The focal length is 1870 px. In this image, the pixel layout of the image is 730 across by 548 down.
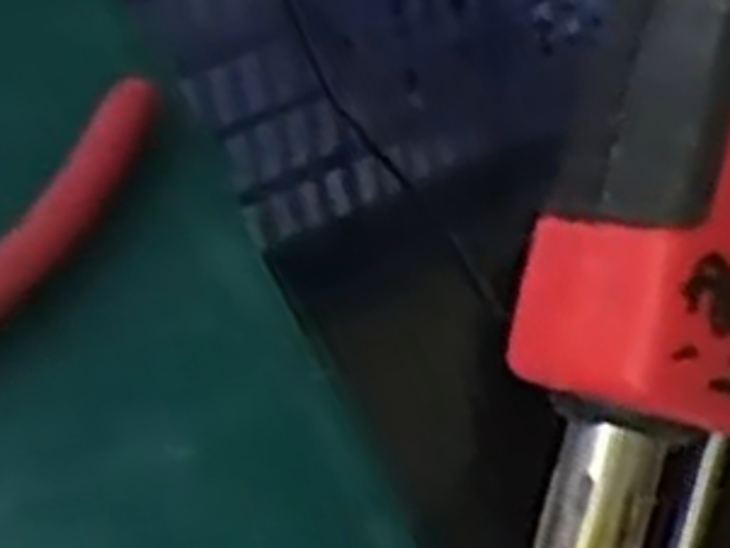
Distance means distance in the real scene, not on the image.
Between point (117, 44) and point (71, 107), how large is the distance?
0.024 m

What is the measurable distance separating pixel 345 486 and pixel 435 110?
0.864 meters

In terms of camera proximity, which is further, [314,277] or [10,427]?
[314,277]

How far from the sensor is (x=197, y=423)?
1.171 ft

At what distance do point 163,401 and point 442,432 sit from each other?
0.889 m

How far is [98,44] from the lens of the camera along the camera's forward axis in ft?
1.388

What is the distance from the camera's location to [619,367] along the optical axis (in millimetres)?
229

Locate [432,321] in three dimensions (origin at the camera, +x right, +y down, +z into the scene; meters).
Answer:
(0.045, 0.031, 1.230)

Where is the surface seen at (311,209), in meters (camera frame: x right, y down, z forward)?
(-0.032, -0.039, 1.148)

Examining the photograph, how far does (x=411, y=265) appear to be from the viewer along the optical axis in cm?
122.5

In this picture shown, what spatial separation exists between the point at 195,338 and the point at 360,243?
0.836 m

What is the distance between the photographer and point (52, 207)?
377 millimetres

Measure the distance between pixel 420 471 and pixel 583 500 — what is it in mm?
998

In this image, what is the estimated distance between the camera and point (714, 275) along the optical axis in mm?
231

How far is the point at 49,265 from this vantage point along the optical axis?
0.377 m

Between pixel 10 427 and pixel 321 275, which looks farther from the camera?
pixel 321 275

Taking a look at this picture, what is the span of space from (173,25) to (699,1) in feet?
2.577

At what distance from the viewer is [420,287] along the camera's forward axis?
4.024ft

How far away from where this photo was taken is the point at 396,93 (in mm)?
1192

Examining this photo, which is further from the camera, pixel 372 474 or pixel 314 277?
pixel 314 277

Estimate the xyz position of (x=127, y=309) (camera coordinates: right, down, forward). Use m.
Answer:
(-0.046, 0.007, 0.374)
